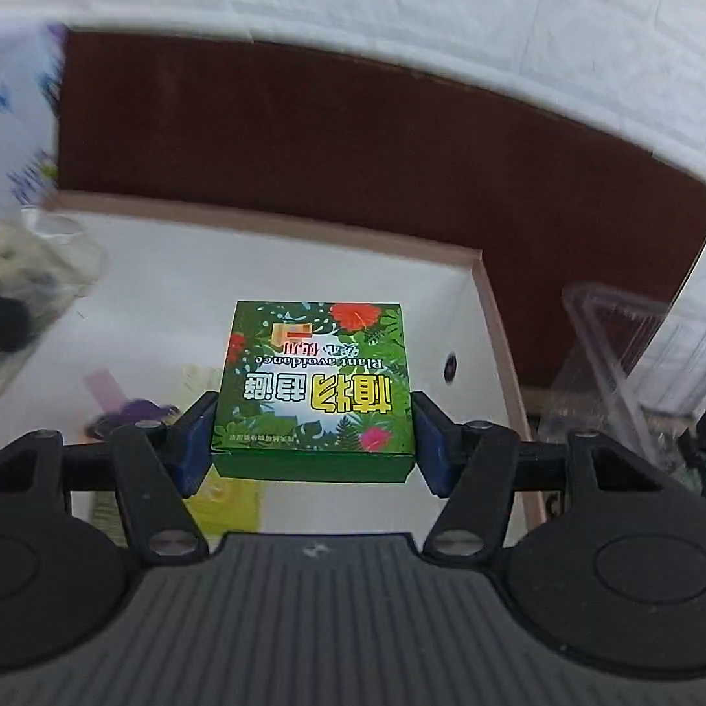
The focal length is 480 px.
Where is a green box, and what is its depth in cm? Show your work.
Pixel: (314, 392)
Opposite edges: (220, 390), (409, 393)
Apparent size = sqrt((409 - 220)**2 + (393 - 390)**2) = 189 px
Physical size ~ 5.0 cm
Distance = focal length * physical size / apparent size = 480 * 5.0 / 189 = 12.7 cm
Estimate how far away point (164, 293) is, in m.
0.336
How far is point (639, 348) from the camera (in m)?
0.316
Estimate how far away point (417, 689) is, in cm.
3.5
